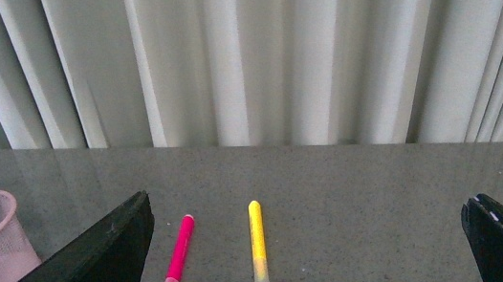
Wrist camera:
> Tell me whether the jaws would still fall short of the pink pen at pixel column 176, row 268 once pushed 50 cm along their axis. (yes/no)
no
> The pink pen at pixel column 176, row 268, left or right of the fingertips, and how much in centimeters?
My estimate is 11.4 cm to the left.
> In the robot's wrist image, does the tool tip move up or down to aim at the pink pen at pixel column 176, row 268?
Direction: down.
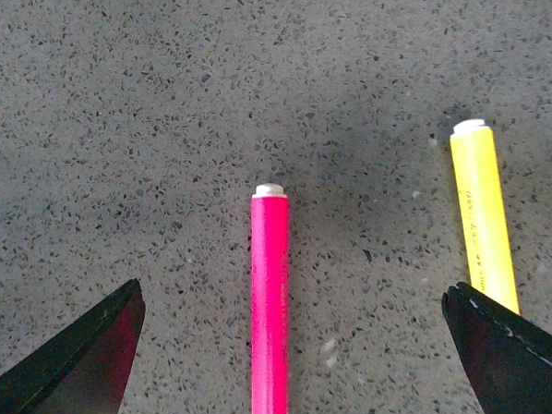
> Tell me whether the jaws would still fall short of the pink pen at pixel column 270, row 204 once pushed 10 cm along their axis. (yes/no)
no
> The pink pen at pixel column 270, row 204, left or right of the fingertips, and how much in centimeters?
My estimate is 0.3 cm to the left.
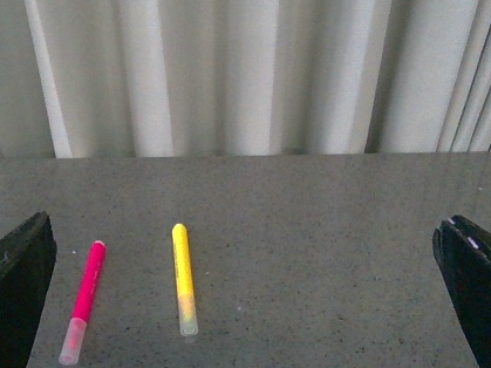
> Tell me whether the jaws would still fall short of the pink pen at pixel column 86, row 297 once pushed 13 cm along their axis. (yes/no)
yes
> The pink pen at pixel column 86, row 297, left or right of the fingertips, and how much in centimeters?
My estimate is 11.4 cm to the left.
